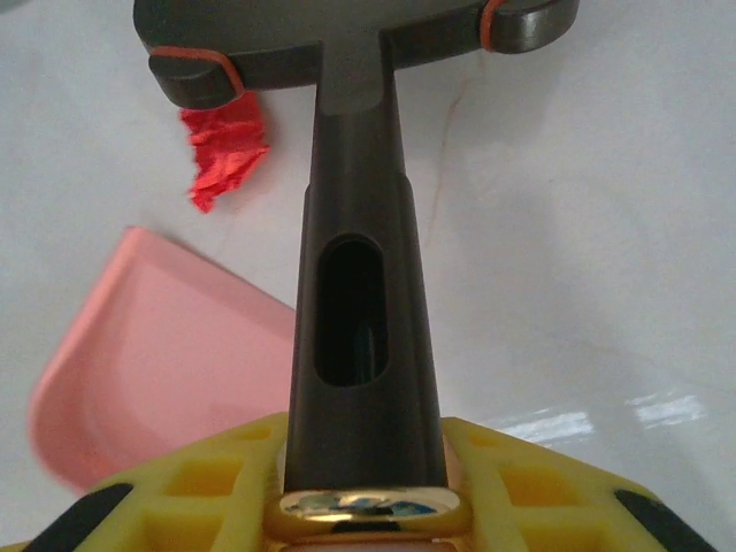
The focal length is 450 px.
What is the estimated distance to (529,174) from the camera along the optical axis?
7.48 inches

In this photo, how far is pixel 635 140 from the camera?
0.176 metres

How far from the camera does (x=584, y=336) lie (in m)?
0.190

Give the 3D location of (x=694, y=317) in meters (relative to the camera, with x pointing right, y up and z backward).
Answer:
(0.130, -0.017, -0.177)

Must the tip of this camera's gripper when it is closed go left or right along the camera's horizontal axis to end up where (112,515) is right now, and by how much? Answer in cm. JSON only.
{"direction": "left", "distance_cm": 3.4}

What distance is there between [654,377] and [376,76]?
0.166 metres

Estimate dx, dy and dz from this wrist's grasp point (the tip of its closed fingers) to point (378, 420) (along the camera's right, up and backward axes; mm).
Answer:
(1, 13, 29)

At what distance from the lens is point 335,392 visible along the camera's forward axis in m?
0.068

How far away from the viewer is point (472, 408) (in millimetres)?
209

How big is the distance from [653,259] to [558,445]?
3.51 inches

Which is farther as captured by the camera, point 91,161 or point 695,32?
point 91,161

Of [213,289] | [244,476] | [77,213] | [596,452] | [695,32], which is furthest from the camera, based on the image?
[77,213]

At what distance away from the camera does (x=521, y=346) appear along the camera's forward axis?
199 millimetres

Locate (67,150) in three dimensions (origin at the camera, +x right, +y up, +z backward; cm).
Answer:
(-17.9, 7.6, -26.8)

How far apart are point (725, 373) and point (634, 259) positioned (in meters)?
0.056

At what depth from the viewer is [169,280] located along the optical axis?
10.03 inches

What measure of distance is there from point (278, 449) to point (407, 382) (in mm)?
26

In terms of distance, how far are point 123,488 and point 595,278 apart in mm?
181

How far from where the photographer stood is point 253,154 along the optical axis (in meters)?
0.215

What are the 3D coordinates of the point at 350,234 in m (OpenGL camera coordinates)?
(-0.003, 0.008, -0.081)

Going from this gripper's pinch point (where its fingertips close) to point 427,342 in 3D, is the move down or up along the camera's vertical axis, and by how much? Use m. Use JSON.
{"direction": "up", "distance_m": 0.023}

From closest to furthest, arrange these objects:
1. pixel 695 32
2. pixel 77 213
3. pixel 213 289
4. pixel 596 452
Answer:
pixel 695 32 → pixel 596 452 → pixel 213 289 → pixel 77 213

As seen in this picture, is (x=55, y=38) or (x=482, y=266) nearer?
(x=482, y=266)

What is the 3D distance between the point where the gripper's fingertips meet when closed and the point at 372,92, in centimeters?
7.6

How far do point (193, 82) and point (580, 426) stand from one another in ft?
0.647

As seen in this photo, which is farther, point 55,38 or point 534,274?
point 55,38

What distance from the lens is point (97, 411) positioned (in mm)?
284
